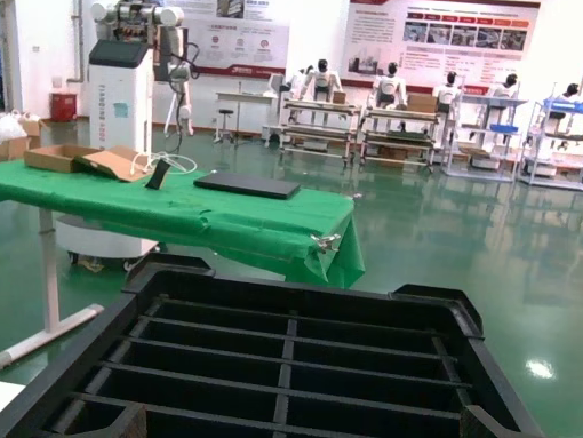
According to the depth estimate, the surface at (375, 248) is 3.56 meters from the camera.
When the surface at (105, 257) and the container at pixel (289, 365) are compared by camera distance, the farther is the surface at (105, 257).
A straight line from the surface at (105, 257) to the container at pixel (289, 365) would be 2.27 meters long.
